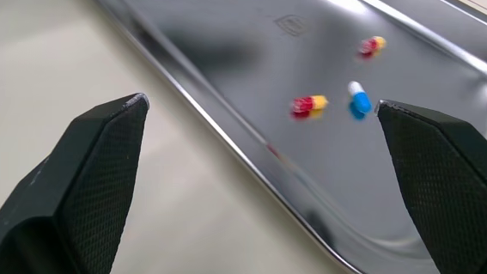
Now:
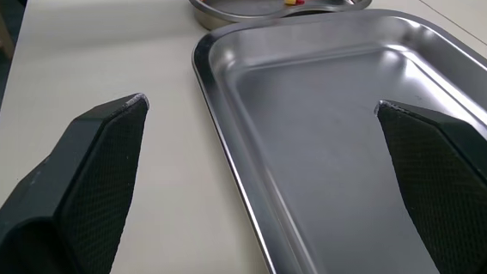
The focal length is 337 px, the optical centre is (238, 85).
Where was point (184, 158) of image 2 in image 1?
[75, 41]
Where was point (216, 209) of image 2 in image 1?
[117, 68]
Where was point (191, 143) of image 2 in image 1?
[78, 29]
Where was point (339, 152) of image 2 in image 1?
[212, 11]
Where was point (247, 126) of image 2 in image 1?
[128, 7]
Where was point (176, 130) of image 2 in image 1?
[60, 22]
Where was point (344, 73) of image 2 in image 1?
out of view
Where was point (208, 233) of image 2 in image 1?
[114, 84]
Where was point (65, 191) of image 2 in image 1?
on the gripper
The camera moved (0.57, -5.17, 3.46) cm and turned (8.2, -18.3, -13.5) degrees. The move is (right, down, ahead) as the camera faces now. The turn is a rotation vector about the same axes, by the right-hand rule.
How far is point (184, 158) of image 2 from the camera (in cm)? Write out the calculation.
Match in image 1: (75, 41)
Lens distortion: small
Without the rotation = (75, 41) rotated by (-8.2, 18.3, 13.5) degrees = (202, 70)
Disparity in y = 70 - 158 = -88 px
Pixels from centre = 70 - 85 = -15 px
Depth = (focal length * move down - pixels from centre * move ahead) / disparity = (337 * (-5.17) - (-15) * 3.46) / (-88) = (-1742.29 - (-51.9)) / (-88) = -1690.39 / (-88) = 19.2 cm
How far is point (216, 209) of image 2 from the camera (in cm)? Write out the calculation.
Match in image 1: (117, 68)
Lens distortion: small
Without the rotation = (117, 68) rotated by (-8.2, 18.3, 13.5) degrees = (230, 102)
Disparity in y = 102 - 209 = -107 px
Pixels from centre = 102 - 85 = 17 px
Depth = (focal length * move down - pixels from centre * move ahead) / disparity = (337 * (-5.17) - 17 * 3.46) / (-107) = (-1742.29 - 58.82) / (-107) = -1801.11 / (-107) = 16.8 cm
